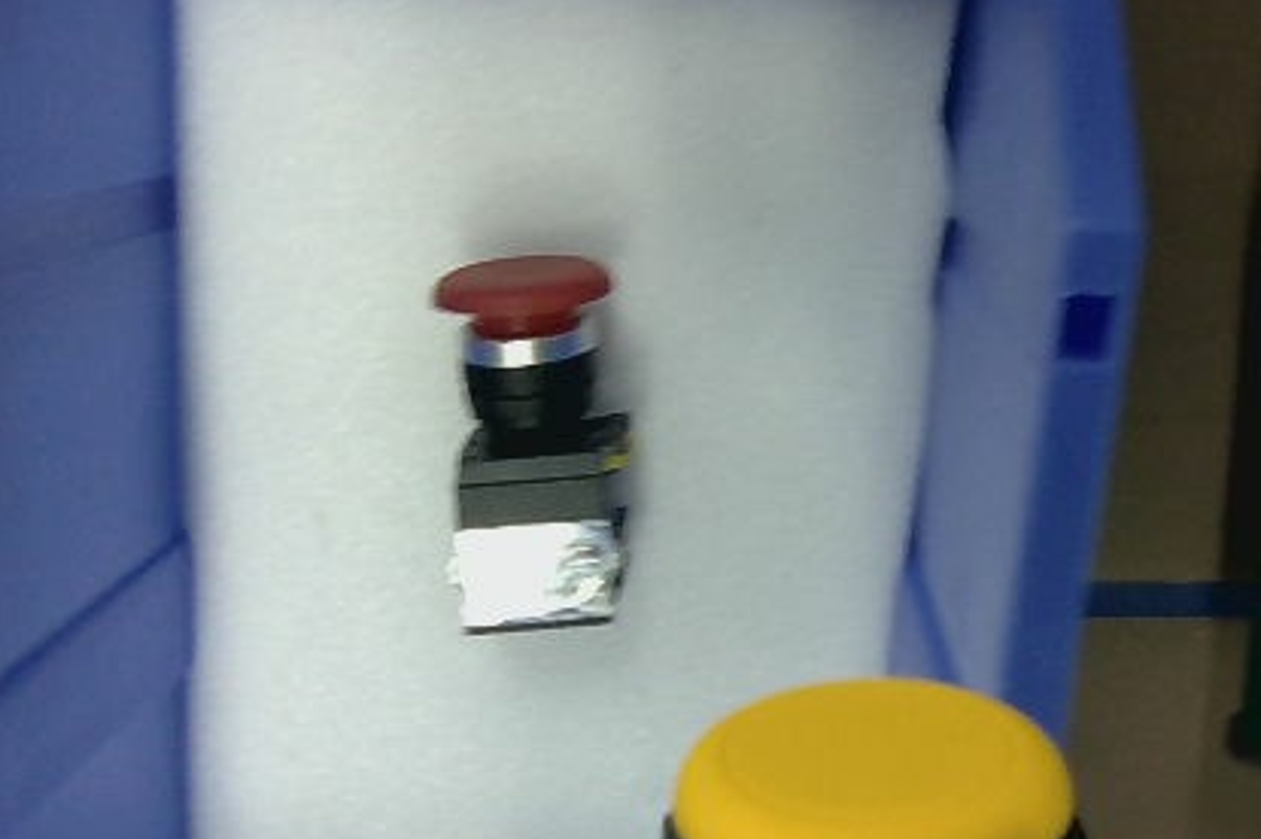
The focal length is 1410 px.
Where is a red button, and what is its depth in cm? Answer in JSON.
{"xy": [515, 299], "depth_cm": 28.4}
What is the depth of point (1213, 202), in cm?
35.0
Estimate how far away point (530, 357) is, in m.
0.29
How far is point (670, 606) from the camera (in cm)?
33.7
